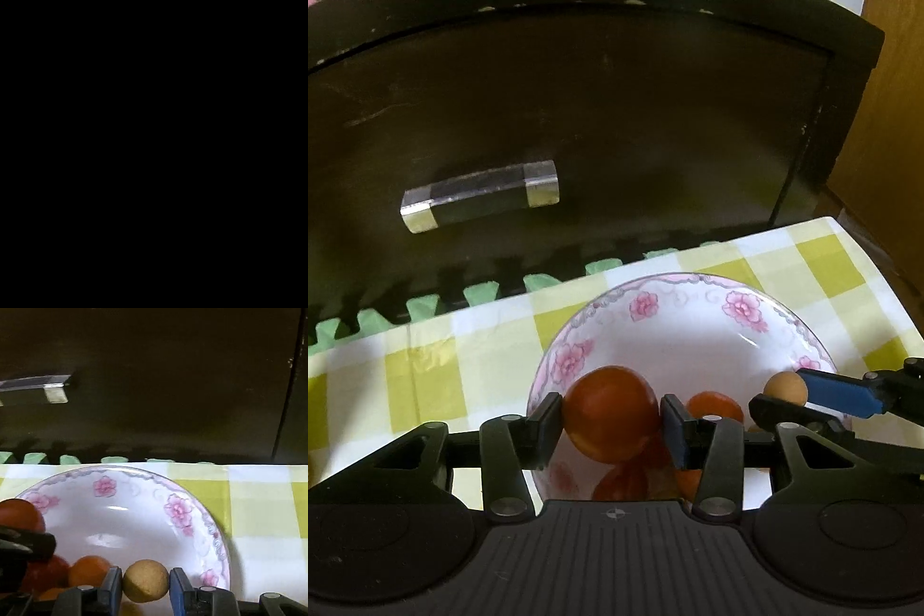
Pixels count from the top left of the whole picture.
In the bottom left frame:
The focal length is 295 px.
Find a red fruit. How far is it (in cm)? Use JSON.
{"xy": [18, 514], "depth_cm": 16.3}
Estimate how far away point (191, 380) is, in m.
0.217
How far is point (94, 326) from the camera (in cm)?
19.4
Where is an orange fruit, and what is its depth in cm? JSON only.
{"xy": [88, 569], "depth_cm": 17.6}
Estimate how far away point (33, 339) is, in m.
0.209
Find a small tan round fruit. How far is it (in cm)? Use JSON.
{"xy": [145, 581], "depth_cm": 13.6}
